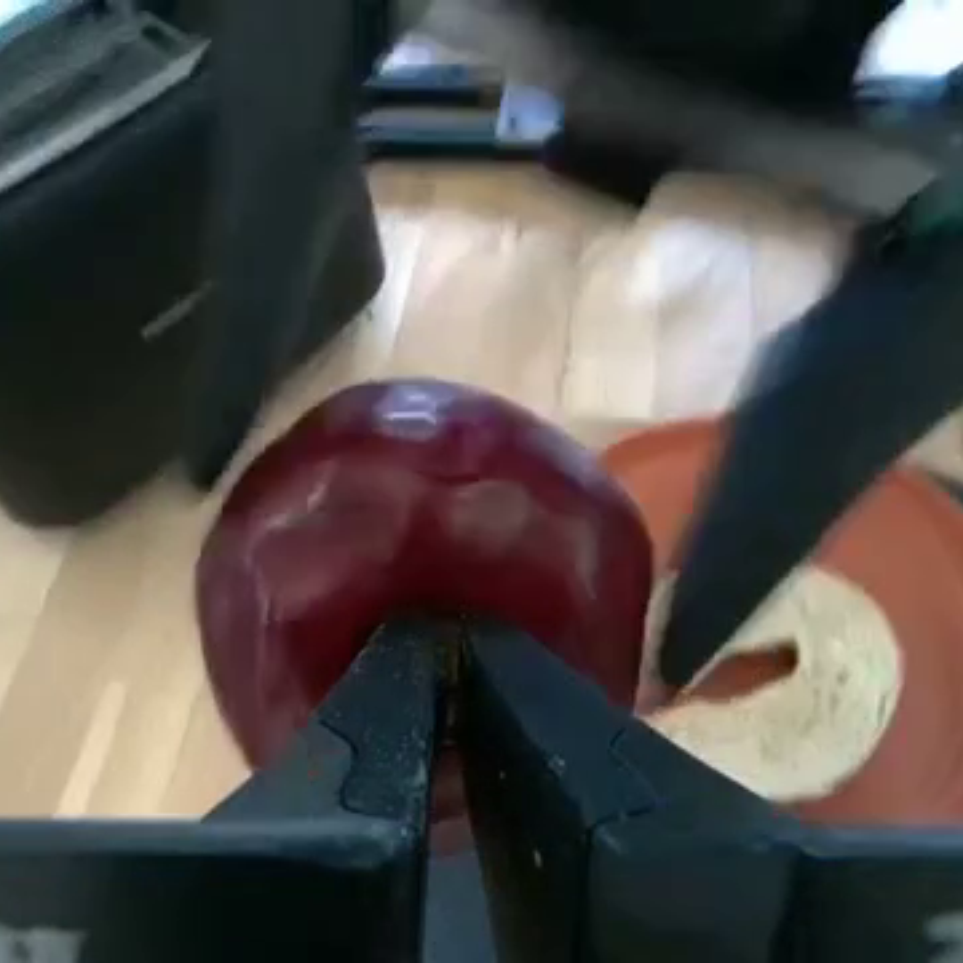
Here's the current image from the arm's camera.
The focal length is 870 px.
- Which gripper-frame move puts the fingers right at the dark red fruit at pixel x=423, y=504?
- left by 2 millimeters, up by 16 millimeters, forward by 6 millimeters
- Which gripper-frame move puts the fingers right at the bread at pixel x=787, y=736?
a: right by 149 millimeters, down by 140 millimeters, forward by 173 millimeters b: right by 149 millimeters, up by 140 millimeters, forward by 173 millimeters c: left by 149 millimeters, down by 140 millimeters, forward by 173 millimeters d: left by 149 millimeters, up by 140 millimeters, forward by 173 millimeters
- a
